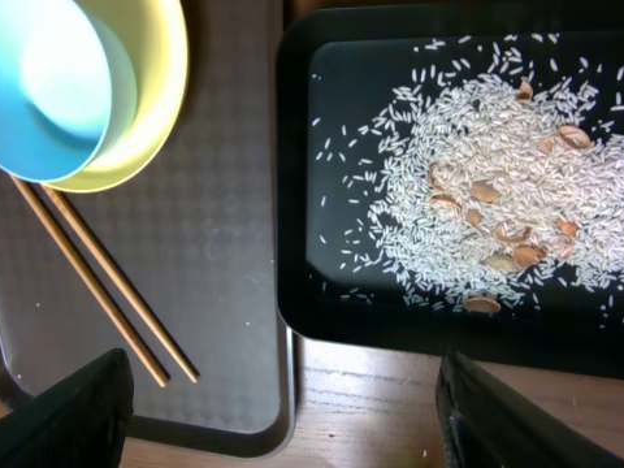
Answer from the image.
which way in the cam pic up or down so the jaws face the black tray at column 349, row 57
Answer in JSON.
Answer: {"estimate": "up"}
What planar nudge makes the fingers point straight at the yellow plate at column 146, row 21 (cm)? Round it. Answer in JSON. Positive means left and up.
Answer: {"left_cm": 9, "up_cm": 8}
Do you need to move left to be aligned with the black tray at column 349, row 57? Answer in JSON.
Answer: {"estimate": false}
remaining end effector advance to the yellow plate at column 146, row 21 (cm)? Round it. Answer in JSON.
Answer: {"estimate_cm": 23}
